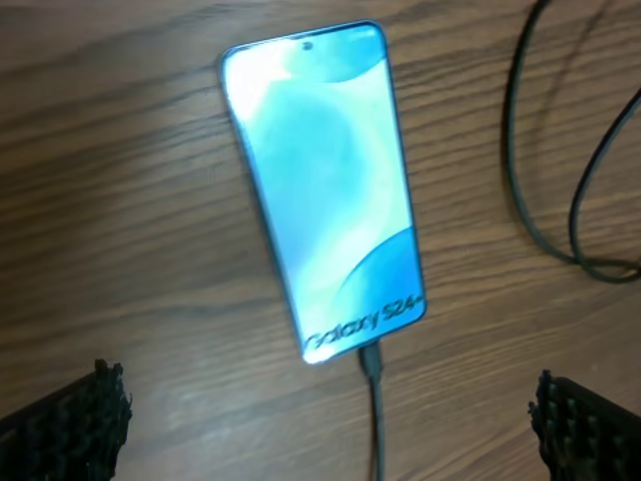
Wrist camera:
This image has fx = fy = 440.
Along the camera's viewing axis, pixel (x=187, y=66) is 18.0cm out.
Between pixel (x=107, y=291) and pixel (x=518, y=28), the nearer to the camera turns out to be pixel (x=107, y=291).
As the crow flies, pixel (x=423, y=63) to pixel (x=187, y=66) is 11.3cm.
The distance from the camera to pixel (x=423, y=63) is 21.4cm.
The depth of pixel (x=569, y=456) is 8.3cm.
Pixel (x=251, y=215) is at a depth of 20.5cm.
